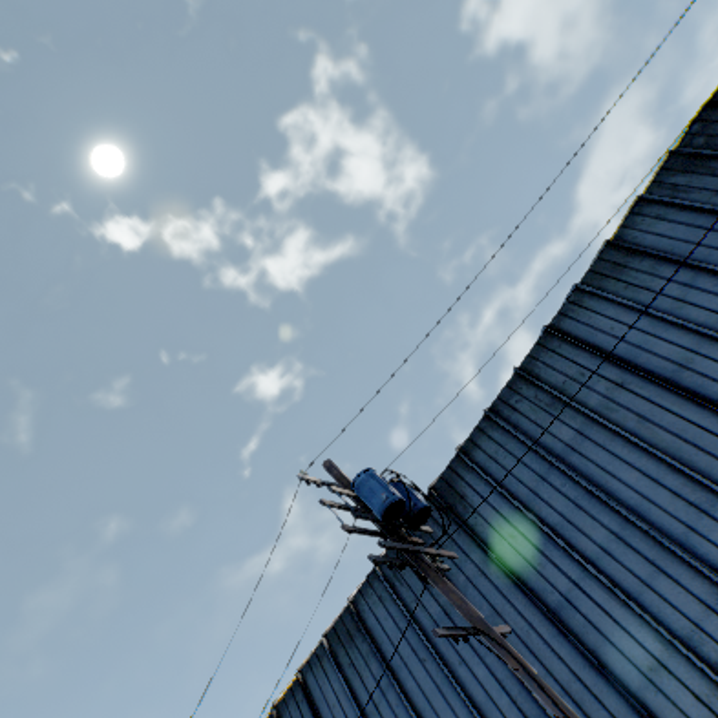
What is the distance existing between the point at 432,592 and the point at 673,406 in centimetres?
771

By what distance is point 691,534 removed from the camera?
39.5 feet

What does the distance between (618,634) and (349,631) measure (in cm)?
800

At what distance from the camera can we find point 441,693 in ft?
47.0

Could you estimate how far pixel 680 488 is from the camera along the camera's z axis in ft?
41.2

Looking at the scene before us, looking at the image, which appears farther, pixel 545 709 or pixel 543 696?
pixel 545 709

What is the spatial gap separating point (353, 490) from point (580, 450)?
7.43 m

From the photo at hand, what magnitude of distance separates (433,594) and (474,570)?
1409 millimetres

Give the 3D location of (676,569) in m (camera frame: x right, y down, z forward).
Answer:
(6.41, 4.26, 11.94)

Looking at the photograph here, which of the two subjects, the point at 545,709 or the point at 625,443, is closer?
the point at 545,709

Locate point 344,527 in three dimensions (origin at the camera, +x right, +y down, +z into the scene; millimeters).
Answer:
(-224, 2560, 8783)

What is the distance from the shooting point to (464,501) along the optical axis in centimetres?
1634

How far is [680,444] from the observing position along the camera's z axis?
13.0m

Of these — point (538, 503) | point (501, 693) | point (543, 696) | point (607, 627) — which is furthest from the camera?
point (538, 503)

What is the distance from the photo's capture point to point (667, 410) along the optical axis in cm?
1349

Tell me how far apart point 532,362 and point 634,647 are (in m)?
7.56

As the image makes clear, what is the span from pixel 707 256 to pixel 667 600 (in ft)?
26.3

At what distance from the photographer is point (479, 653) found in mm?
14096

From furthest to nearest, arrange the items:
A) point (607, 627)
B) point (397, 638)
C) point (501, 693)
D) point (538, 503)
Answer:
point (397, 638) > point (538, 503) > point (501, 693) > point (607, 627)

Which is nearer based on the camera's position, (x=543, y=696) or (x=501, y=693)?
(x=543, y=696)

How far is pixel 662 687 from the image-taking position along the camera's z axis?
36.8ft

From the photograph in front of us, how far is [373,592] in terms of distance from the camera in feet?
56.6

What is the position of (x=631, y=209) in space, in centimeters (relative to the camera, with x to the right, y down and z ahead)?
(795, -435, 1762)
